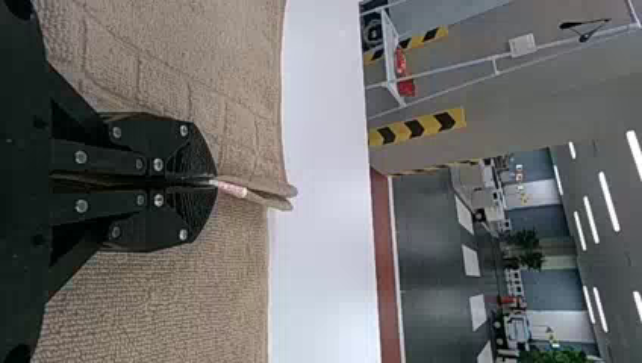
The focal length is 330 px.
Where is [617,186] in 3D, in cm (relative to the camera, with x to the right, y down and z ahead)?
(561.7, 12.9, 628.7)

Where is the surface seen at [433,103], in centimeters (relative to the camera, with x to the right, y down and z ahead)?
(67.1, -47.7, 204.1)

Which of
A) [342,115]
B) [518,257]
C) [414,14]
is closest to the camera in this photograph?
[342,115]

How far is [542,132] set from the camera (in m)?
2.125

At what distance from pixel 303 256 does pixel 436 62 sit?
213.7 centimetres

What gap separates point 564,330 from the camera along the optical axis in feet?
40.847

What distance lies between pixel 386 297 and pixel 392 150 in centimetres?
120.7

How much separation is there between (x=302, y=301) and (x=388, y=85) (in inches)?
67.87

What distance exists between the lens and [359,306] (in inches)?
14.85

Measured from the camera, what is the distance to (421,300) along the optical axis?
3448mm

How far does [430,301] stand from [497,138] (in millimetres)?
2262

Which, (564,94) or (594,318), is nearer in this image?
(564,94)

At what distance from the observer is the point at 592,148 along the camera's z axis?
7.309 m

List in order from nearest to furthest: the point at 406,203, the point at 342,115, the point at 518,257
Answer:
1. the point at 342,115
2. the point at 406,203
3. the point at 518,257

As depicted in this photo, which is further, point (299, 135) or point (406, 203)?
point (406, 203)

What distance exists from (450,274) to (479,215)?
13.857 feet

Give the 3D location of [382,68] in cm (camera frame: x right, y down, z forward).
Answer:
(40.2, -79.5, 234.1)

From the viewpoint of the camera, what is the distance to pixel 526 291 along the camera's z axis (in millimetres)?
13463

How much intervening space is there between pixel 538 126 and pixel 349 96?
2067mm

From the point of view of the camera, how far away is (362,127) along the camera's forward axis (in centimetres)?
47.7

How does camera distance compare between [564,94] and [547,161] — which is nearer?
[564,94]

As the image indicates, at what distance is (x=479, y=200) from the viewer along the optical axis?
7.918 meters

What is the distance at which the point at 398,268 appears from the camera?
3029 mm
